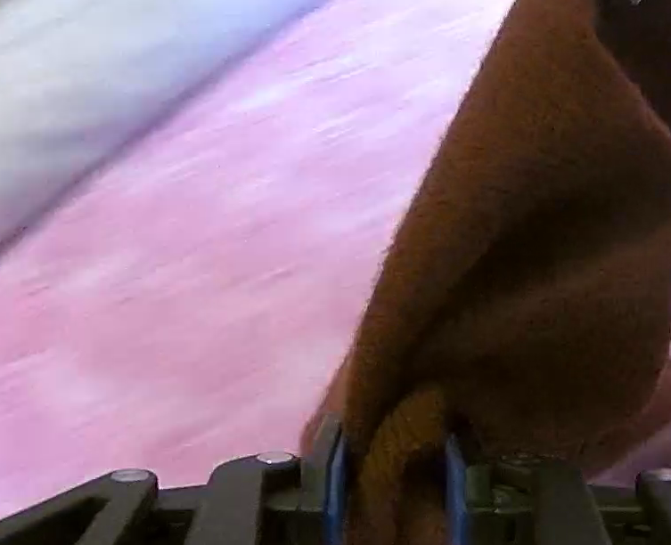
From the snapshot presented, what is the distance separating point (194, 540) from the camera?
7.8cm

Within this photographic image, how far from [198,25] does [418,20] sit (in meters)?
0.265

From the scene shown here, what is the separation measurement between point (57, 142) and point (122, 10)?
0.194m

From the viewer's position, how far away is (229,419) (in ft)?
1.528

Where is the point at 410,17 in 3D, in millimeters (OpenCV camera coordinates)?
(84, -301, 738)

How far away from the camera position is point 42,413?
52.7 cm

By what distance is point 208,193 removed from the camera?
0.650 m

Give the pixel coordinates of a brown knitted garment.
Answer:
[554,197]

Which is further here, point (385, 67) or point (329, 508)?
point (385, 67)

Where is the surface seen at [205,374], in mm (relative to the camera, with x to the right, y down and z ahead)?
(-101, 78, 502)

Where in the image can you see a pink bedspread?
[127,322]

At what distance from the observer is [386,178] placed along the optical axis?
57.9cm

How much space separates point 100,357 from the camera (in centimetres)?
55.1

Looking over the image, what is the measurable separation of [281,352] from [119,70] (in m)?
0.436

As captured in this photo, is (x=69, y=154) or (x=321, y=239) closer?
(x=321, y=239)

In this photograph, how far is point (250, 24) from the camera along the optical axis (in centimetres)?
78.3

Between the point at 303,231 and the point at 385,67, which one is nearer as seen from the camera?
the point at 303,231

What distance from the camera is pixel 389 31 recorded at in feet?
2.395

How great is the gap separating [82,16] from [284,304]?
0.519m
